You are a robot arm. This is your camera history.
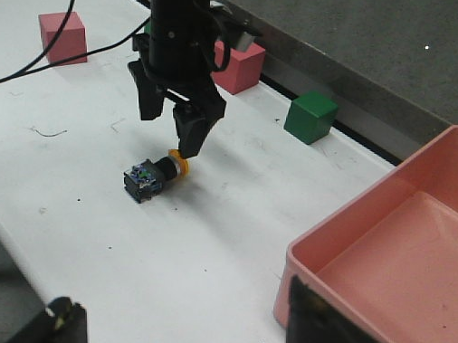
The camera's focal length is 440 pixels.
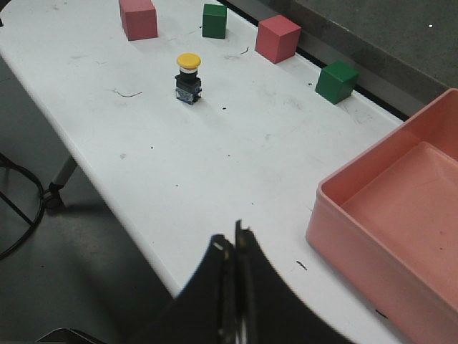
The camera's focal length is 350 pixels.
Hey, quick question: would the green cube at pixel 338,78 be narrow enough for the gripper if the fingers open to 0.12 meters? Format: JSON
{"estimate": true}
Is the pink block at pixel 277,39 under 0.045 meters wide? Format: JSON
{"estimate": false}
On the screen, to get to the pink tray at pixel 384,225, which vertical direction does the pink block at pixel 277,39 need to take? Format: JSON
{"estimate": "down"}
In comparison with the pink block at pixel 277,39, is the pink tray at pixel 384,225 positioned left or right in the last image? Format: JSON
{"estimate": "right"}
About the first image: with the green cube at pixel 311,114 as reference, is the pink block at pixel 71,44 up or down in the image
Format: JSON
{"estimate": "up"}
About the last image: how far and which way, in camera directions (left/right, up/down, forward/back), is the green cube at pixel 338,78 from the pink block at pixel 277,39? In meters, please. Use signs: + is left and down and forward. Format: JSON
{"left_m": -0.094, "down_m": 0.087, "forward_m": -0.063}
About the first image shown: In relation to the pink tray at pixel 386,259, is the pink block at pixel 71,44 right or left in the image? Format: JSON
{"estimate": "left"}
